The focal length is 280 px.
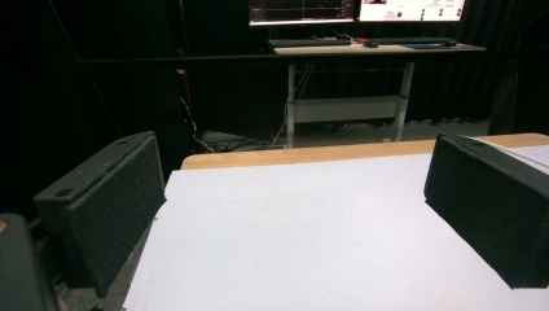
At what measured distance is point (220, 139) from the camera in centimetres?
238.1

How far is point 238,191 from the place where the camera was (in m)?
0.423

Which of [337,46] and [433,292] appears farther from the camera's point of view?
[337,46]

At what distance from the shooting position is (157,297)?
262 millimetres

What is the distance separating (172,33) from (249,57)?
43.91 inches

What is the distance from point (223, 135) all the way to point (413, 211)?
218.8 cm

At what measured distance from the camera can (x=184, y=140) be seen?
5.394 ft

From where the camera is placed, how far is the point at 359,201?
15.52 inches

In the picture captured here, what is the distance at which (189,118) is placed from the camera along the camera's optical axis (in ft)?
6.430

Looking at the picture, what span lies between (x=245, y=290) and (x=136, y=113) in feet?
4.126

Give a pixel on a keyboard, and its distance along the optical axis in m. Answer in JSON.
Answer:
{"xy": [311, 43], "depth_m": 1.547}

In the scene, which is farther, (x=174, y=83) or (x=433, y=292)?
(x=174, y=83)

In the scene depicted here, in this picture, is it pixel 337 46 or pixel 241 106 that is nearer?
pixel 337 46

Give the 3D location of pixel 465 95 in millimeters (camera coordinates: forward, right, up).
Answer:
(2502, 1711, 543)

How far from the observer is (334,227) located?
1.138 ft

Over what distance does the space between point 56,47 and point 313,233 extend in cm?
122.8

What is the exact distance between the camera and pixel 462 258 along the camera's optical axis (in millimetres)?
298

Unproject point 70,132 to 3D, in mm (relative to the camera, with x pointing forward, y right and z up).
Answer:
(1190, -871, 98)
